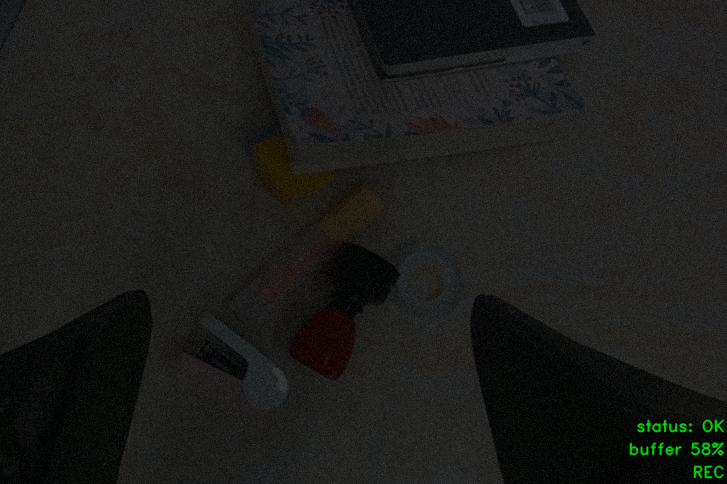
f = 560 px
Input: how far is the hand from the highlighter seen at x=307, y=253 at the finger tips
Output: 199 millimeters
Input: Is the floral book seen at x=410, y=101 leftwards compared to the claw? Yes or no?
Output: no
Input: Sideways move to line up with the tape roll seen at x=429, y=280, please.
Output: 80 millimeters right
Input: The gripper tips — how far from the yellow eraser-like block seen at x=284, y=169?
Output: 208 millimeters
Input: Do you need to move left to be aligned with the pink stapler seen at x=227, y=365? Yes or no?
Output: yes
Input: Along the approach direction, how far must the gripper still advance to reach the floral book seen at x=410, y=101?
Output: 209 millimeters
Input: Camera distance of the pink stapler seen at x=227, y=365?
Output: 318 millimeters
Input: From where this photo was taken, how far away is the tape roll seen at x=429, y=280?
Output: 367 millimeters
